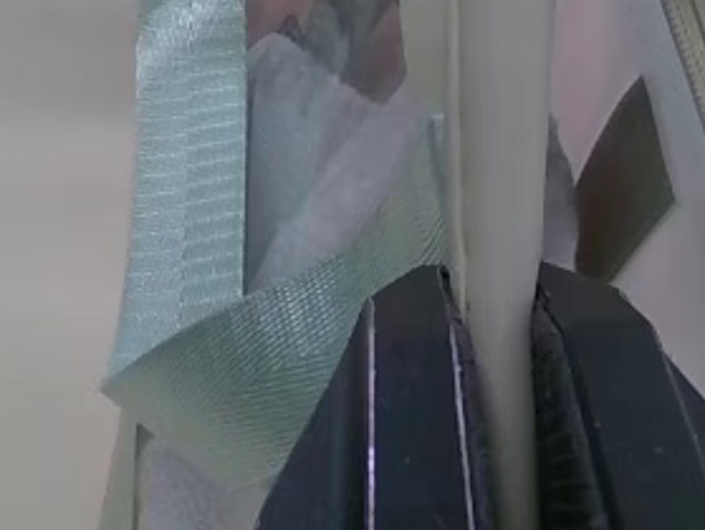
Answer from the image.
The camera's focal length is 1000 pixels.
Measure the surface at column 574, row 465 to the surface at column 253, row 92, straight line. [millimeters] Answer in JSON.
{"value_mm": 137}
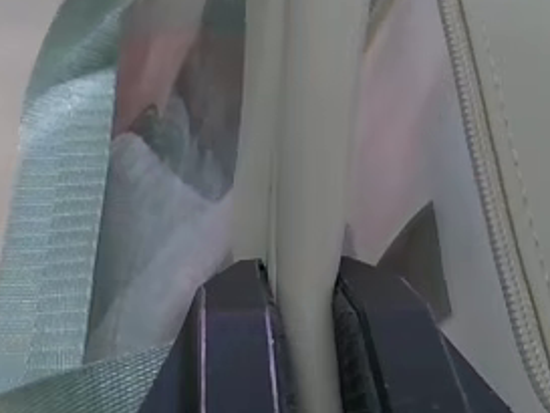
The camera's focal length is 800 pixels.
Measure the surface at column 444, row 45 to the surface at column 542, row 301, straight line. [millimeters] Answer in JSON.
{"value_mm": 43}
